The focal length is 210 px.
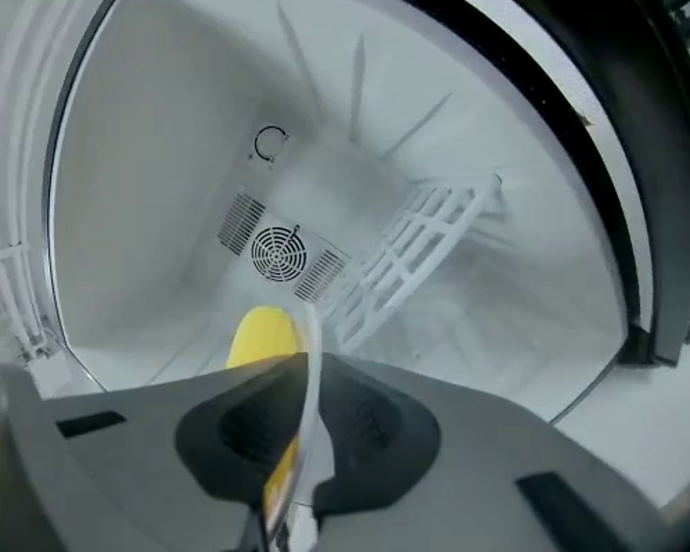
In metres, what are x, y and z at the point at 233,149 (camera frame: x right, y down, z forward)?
(-0.141, -0.162, 0.216)

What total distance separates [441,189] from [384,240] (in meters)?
0.072

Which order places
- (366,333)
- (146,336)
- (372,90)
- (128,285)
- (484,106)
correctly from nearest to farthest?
(484,106) → (372,90) → (366,333) → (128,285) → (146,336)

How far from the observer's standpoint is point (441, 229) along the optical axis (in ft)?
0.388

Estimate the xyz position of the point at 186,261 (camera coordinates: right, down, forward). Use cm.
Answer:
(-26.1, -1.8, 28.8)

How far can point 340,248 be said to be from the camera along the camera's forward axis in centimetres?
28.2

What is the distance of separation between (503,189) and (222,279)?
353 mm

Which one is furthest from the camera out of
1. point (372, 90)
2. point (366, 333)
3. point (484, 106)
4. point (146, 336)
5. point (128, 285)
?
point (146, 336)

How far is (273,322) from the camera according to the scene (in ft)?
0.469

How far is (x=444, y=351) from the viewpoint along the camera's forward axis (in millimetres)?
274

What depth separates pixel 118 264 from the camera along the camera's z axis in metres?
0.153

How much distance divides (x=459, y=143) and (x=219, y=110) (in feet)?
0.725

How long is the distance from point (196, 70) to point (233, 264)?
9.96 inches

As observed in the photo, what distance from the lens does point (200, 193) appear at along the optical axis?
0.221 metres

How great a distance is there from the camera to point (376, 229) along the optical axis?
27.1cm

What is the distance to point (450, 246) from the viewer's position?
0.104 m

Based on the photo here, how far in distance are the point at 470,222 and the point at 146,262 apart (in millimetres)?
334

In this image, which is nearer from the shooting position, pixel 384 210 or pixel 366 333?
pixel 366 333

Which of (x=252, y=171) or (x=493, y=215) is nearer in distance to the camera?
(x=493, y=215)

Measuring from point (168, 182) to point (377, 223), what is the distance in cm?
25.3

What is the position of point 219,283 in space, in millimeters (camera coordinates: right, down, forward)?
(-202, 17, 305)

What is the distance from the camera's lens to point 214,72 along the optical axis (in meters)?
0.108

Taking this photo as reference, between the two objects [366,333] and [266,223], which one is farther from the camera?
[266,223]
